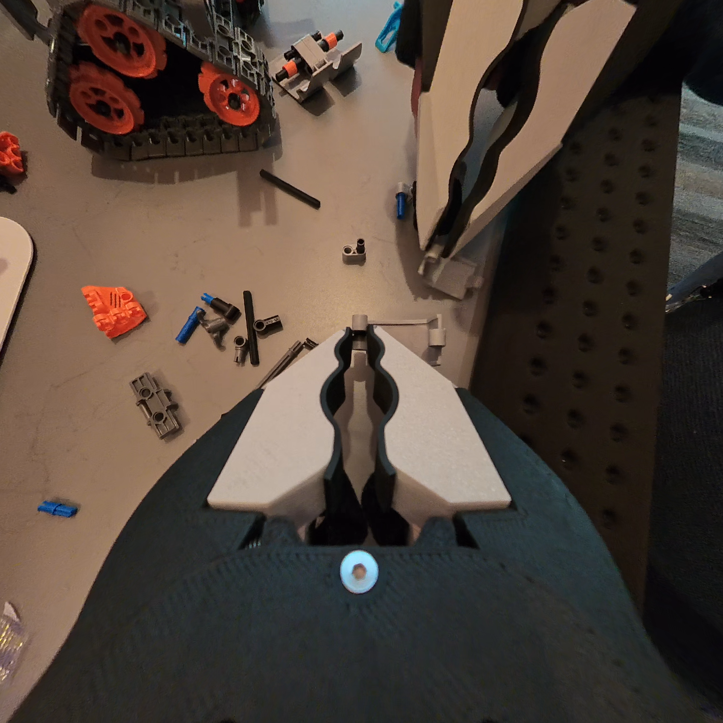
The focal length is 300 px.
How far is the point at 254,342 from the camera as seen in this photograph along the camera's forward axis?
17.9 centimetres

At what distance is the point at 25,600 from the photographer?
0.494ft

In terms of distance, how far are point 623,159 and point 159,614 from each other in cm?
30.1

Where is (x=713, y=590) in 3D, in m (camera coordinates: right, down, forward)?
(0.191, 0.124, 0.164)

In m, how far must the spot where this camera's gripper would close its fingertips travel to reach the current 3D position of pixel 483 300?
0.092

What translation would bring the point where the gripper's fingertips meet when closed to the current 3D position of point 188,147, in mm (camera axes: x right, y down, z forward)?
(-119, -131, 57)

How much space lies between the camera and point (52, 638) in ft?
0.484

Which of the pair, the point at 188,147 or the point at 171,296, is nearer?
the point at 171,296

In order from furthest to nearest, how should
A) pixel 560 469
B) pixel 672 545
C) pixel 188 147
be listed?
pixel 188 147, pixel 672 545, pixel 560 469

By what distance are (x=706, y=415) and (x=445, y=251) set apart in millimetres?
161

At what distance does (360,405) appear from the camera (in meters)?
0.177

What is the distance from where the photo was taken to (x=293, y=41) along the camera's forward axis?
236mm

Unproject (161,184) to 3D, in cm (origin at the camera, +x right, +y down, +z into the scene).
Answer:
(-13.5, -12.0, 20.5)

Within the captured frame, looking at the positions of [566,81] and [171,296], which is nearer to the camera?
[566,81]

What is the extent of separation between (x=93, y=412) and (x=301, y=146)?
216 mm

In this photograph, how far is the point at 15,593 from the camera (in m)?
0.151

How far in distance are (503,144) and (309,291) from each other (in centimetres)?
12.3

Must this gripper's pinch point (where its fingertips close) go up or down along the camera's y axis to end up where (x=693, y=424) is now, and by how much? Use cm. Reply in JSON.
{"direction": "down", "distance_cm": 4.9}

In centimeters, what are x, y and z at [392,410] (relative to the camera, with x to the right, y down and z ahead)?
(0.9, 1.4, 8.7)

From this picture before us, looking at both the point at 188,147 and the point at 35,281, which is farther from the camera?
the point at 188,147

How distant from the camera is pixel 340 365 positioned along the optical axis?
0.345 ft

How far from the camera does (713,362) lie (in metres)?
0.162

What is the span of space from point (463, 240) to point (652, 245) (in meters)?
0.125

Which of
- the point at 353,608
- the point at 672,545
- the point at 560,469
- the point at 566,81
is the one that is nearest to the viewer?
the point at 353,608

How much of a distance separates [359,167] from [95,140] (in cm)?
17.3

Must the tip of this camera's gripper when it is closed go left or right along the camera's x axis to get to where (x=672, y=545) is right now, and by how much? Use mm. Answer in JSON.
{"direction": "right", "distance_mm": 177}

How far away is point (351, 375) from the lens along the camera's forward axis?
0.181m
